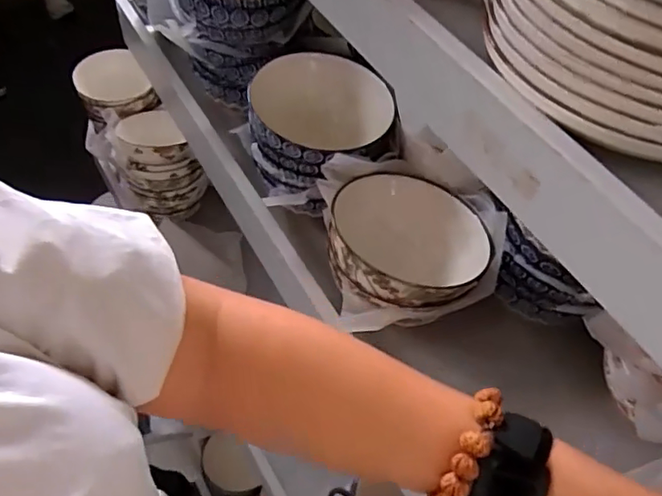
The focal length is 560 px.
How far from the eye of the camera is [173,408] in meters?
0.313

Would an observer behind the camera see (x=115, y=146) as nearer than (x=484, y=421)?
No

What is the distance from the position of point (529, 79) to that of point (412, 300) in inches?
9.19

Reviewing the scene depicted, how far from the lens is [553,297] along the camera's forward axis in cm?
53.2

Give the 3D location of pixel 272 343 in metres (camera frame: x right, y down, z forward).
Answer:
(-0.034, 0.055, 0.319)

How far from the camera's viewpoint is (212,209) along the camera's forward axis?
43.53 inches

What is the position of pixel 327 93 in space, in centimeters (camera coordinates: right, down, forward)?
(-0.5, -17.5, 63.1)

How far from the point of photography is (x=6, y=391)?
7.98 inches

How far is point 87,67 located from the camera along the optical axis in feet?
3.562

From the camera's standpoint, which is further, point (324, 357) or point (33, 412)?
point (324, 357)

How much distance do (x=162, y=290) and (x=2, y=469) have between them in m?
0.119

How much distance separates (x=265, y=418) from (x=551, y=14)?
0.899 feet

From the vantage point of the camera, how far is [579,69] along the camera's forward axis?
31.3 centimetres

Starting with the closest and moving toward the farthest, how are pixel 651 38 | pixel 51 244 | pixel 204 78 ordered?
pixel 51 244 < pixel 651 38 < pixel 204 78

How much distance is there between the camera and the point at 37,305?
0.791 feet

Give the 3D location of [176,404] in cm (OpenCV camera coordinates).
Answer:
(-8.8, 8.9, 31.1)

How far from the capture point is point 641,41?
28.8 centimetres

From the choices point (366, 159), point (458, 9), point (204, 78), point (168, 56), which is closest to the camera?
point (458, 9)

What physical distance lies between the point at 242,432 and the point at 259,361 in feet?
0.153

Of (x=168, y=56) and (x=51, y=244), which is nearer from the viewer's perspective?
(x=51, y=244)

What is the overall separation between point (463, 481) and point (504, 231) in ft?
0.959

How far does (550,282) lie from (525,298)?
0.148 ft

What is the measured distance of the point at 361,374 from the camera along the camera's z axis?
1.047 feet
